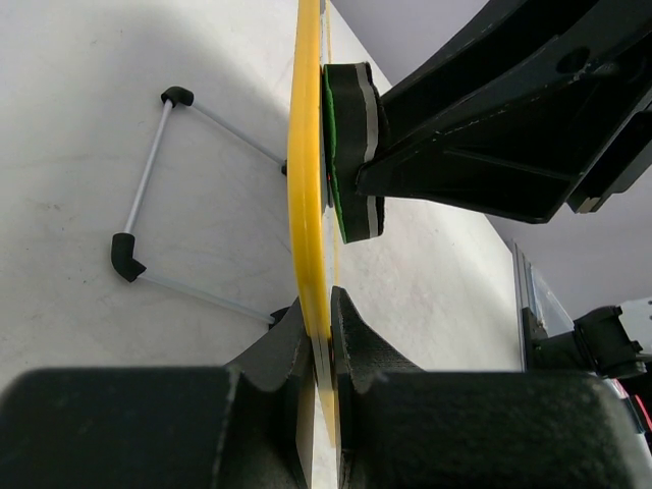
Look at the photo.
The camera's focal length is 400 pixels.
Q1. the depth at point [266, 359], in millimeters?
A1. Approximately 82 millimeters.

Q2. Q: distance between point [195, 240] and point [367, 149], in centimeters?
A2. 14.8 centimeters

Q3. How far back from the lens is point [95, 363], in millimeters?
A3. Approximately 181 millimeters.

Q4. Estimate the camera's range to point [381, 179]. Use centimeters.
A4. That's 15.2 centimeters.

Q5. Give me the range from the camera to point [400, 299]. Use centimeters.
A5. 40.0 centimeters from the camera.

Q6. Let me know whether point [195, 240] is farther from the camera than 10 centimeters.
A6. Yes

